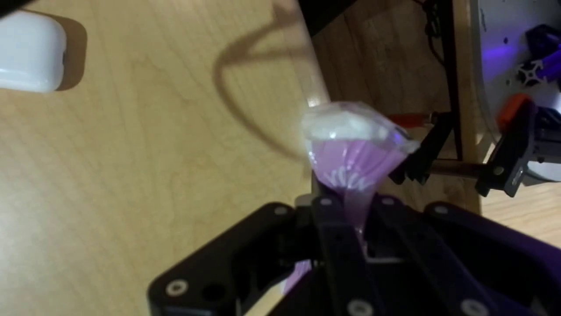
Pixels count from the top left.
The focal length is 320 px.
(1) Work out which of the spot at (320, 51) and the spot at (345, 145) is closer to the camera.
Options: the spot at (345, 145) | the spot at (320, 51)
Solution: the spot at (345, 145)
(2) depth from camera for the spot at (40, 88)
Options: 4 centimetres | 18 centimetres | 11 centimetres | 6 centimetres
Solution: 18 centimetres
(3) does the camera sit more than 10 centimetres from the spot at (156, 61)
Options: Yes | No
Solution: Yes
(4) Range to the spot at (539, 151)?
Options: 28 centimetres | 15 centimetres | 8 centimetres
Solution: 28 centimetres
